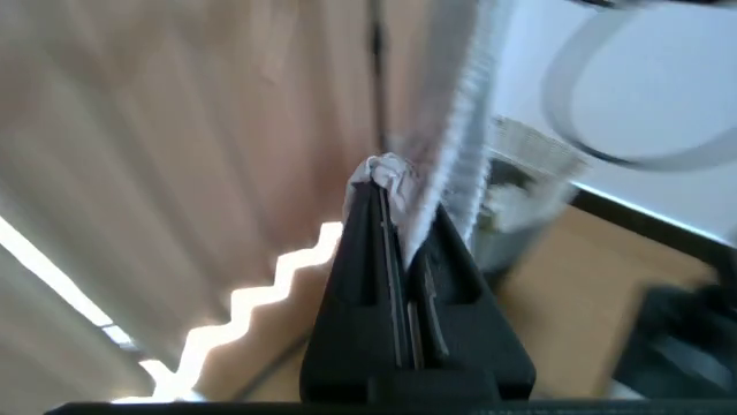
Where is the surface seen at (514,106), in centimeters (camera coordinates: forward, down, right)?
(146.3, -38.3, 58.6)

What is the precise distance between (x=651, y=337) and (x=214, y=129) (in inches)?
37.16

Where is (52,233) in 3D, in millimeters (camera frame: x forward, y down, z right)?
(672, 53, -562)

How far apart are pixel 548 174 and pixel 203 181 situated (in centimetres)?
95.6

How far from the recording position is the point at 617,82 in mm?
1195

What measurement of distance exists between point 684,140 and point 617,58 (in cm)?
33.2

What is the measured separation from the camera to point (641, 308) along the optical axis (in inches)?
26.95

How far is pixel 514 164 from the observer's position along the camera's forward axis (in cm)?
113.9

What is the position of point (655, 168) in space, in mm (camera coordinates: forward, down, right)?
(1265, -121, 993)

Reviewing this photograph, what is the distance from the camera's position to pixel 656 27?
3.490 ft

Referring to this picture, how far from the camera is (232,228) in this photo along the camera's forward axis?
0.984m

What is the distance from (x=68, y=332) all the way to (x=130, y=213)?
10.75 inches

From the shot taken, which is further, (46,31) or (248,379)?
(248,379)

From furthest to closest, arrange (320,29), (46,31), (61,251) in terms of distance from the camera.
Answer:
(320,29) > (61,251) > (46,31)

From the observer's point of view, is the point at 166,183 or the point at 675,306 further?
the point at 166,183

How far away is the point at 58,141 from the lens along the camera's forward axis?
0.628 meters

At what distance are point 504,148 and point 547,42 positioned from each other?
44.9 cm

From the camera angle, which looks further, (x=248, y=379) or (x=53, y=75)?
(x=248, y=379)

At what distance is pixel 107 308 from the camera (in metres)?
0.805

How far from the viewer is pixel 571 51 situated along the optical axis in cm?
123.2

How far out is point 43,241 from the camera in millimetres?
662

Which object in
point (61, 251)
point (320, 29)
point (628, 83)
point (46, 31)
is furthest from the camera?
point (628, 83)

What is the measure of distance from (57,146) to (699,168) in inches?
66.18
